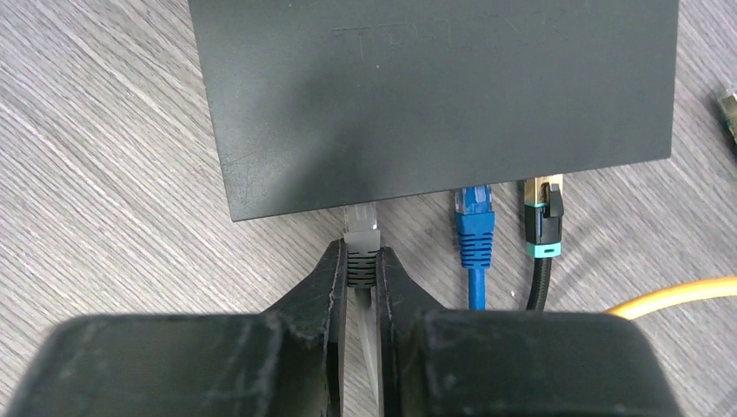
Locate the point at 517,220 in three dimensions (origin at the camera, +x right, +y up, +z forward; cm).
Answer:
(6.3, -0.4, 16.0)

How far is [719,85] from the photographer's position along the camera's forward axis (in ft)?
0.542

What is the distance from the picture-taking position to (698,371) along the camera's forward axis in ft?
0.571

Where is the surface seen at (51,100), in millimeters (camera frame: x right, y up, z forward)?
(-118, 41, 138)

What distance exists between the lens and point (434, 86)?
12.3 cm

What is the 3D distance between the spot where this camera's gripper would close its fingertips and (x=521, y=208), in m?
0.070

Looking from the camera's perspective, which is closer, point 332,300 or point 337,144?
point 332,300

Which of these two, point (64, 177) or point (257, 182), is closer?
point (257, 182)

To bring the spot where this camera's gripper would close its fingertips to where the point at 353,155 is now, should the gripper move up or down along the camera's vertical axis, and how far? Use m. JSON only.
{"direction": "up", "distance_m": 0.034}

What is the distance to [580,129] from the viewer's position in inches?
5.26

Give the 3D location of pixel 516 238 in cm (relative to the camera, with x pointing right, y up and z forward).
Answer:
(6.2, -1.2, 16.0)

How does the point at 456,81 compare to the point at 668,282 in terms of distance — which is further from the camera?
the point at 668,282

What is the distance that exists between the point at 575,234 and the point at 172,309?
17.1cm

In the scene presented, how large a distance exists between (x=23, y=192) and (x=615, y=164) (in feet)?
0.727

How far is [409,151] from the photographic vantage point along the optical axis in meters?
0.126

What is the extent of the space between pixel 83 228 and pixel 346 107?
112mm

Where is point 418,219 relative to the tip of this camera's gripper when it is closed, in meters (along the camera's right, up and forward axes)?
(0.023, 0.013, 0.006)

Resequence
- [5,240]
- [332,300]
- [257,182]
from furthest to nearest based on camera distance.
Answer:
[5,240]
[257,182]
[332,300]

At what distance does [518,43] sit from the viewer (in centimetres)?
12.5

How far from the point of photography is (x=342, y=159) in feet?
0.402

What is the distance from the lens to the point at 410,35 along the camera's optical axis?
120mm

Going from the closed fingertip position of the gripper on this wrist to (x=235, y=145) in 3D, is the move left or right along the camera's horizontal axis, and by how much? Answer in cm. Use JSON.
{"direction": "left", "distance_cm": 3.9}

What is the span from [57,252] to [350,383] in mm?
126

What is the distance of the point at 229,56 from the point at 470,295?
123 mm

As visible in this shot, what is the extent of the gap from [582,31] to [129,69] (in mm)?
164

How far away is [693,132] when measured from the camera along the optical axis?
16.5 centimetres

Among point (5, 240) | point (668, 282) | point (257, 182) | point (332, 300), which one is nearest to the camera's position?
point (332, 300)
